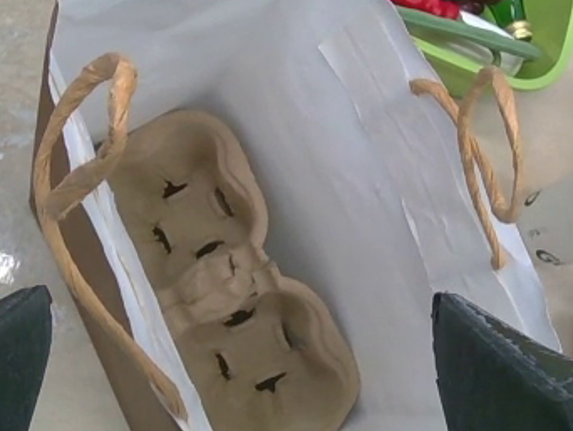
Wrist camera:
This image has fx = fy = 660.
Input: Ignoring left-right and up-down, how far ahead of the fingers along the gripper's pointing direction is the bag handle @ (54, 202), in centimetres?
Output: Around 1.0 cm
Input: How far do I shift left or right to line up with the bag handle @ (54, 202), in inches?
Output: 1.5 in to the left
